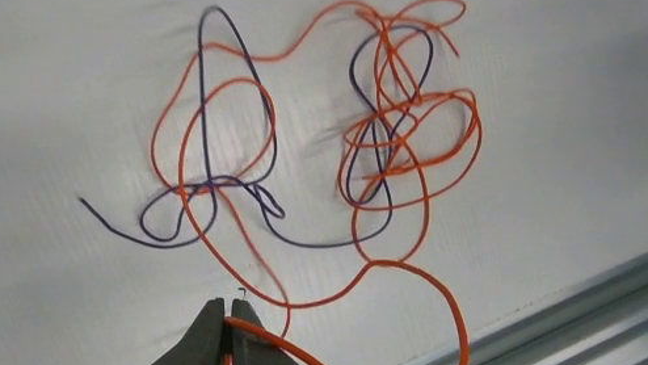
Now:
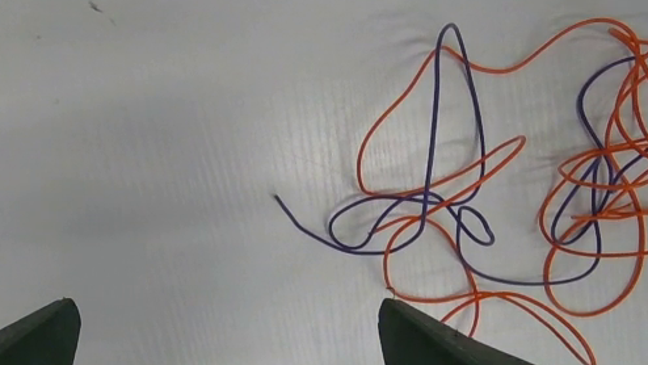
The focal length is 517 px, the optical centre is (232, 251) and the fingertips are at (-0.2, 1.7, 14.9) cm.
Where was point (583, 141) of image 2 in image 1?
[361, 109]
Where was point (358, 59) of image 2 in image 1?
[140, 57]
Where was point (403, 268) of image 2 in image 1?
[219, 252]
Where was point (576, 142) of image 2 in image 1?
[355, 110]
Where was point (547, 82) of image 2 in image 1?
[318, 61]
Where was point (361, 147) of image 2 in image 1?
[153, 142]
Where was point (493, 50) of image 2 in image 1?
[265, 39]
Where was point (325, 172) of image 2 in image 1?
[129, 170]
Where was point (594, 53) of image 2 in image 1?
[353, 30]
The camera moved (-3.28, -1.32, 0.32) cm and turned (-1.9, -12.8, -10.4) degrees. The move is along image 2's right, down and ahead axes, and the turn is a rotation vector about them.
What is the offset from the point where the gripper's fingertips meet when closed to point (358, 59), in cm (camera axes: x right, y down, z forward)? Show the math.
Same point in image 1: (140, 57)
Lens distortion: small
With the camera's turn undone = (140, 57) rotated by (1.9, 12.8, 10.4) degrees = (294, 36)
Parallax in x = 294 − 358 = -64 px
Pixels from centre = 294 − 232 = 62 px
Depth = (focal length × move right − pixels from centre × move ahead) / parallax = (517 × (-3.28) − 62 × 0.32) / (-64) = (-1695.76 − 19.84) / (-64) = -1715.6 / (-64) = 26.8 cm
Right of the camera = (x − centre x) × depth / focal length = (358 − 232) × 26.8 / 517 = 6.5 cm
Down from the camera = (y − centre y) × depth / focal length = (59 − 251) × 26.8 / 517 = -10.0 cm
From the fingertips = (right, down, depth) − fingertips = (6.5, -10.0, 26.8) − (-0.2, 1.7, 14.9) = (6.7, -11.7, 11.9) cm
Between the fingers? no
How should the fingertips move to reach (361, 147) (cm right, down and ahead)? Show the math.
Same point in image 1: (153, 142)
Lens distortion: small
With the camera's turn undone = (153, 142) rotated by (1.9, 12.8, 10.4) degrees = (291, 122)
Parallax in x = 291 − 361 = -70 px
Pixels from centre = 291 − 232 = 59 px
Depth = (focal length × move right − pixels from centre × move ahead) / parallax = (517 × (-3.28) − 59 × 0.32) / (-70) = (-1695.76 − 18.88) / (-70) = -1714.64 / (-70) = 24.5 cm
Right of the camera = (x − centre x) × depth / focal length = (361 − 232) × 24.5 / 517 = 6.1 cm
Down from the camera = (y − centre y) × depth / focal length = (147 − 251) × 24.5 / 517 = -4.9 cm
From the fingertips = (right, down, depth) − fingertips = (6.1, -4.9, 24.5) − (-0.2, 1.7, 14.9) = (6.3, -6.6, 9.6) cm
Between the fingers? no
